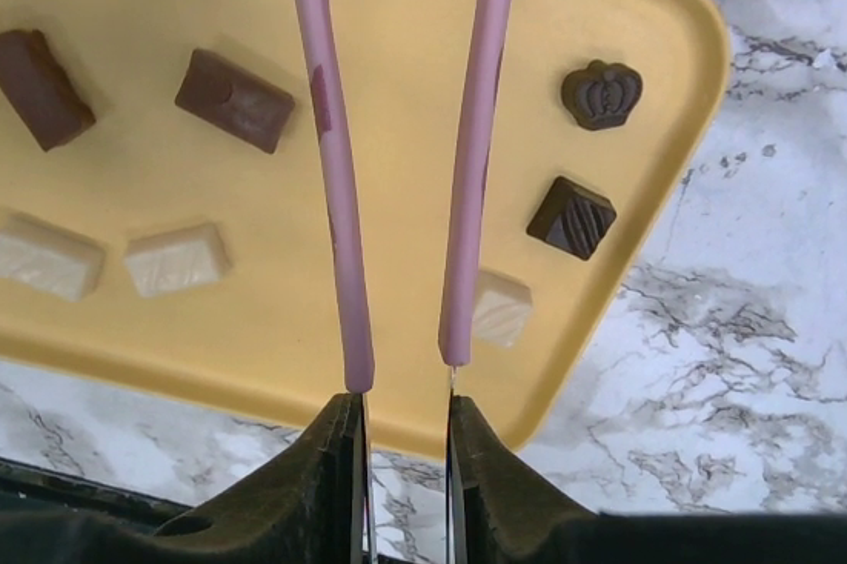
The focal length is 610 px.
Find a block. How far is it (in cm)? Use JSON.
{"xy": [182, 258], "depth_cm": 22.9}
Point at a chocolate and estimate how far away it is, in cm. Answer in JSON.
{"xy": [17, 57], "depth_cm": 18.8}
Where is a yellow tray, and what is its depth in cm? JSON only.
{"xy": [246, 346], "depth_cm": 26.6}
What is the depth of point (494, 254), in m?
0.258
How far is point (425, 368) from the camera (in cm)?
28.1
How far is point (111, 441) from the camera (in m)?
0.285
